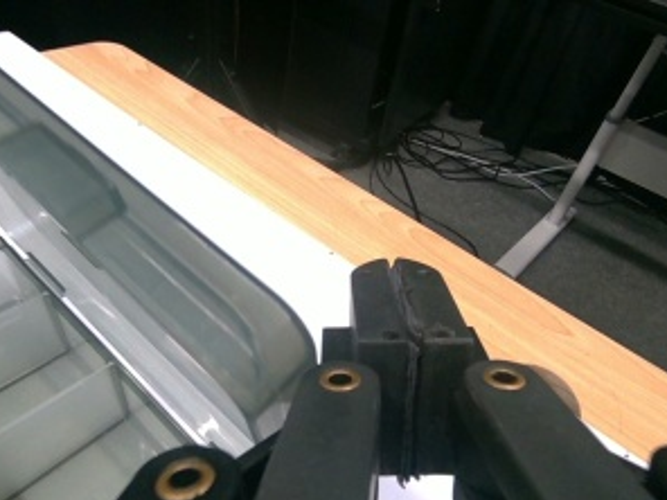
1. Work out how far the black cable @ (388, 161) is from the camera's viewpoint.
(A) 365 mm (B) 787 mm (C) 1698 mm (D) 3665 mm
C
